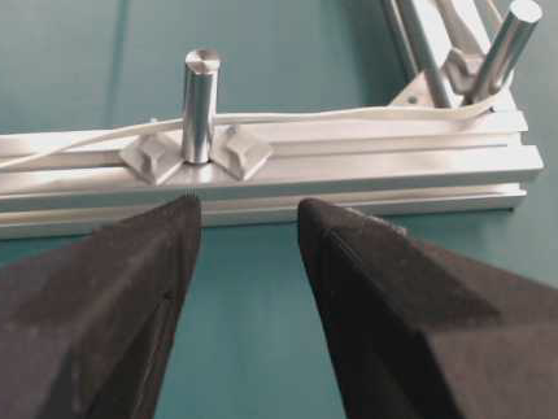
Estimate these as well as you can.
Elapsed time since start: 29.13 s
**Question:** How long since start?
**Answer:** 29.13 s

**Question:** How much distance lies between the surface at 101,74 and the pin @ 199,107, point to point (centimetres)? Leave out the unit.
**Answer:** 10.2

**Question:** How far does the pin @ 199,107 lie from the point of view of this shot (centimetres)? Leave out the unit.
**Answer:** 29.1

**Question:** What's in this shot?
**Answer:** Two dark gripper fingers point toward a silver metal rail with upright cylindrical posts and a pale cable running along it, over a teal surface.

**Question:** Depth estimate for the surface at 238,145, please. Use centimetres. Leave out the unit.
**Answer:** 32.2

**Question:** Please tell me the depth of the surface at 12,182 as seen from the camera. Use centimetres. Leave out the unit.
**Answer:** 30.9

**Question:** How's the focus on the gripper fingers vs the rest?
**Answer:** The fingers up close look soft, while the things behind them are sharper.

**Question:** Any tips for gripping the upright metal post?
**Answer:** Close the jaws squarely on its sides and go gently, since the polished metal could slip.

